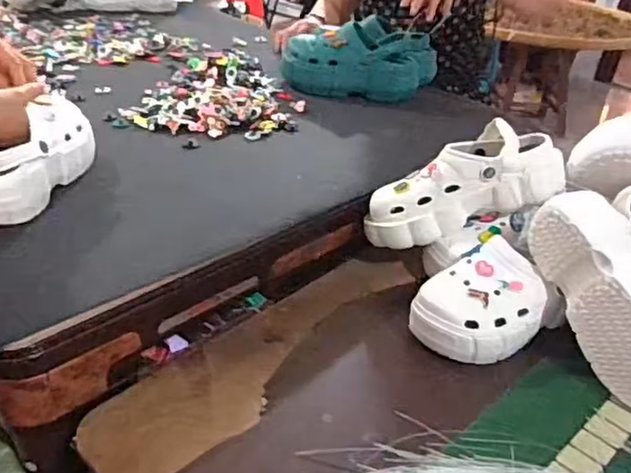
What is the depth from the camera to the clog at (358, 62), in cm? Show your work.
Edge pixels: (281, 54), (418, 66)
Physical size across the view ≈ 26.0 cm
Size in pixels = √((418 − 281)² + (66 − 54)²) = 138 px
Focal length ≈ 610 px
Depth = focal length × physical size ÷ size in pixels = 610 × 26.0 ÷ 138 = 114.9 cm
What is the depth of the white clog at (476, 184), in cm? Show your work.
Edge pixels: (363, 224), (562, 152)
Physical size across the view ≈ 29.4 cm
Size in pixels = √((562 − 363)² + (224 − 152)²) = 212 px
Depth = focal length × physical size ÷ size in pixels = 610 × 29.4 ÷ 212 = 84.6 cm
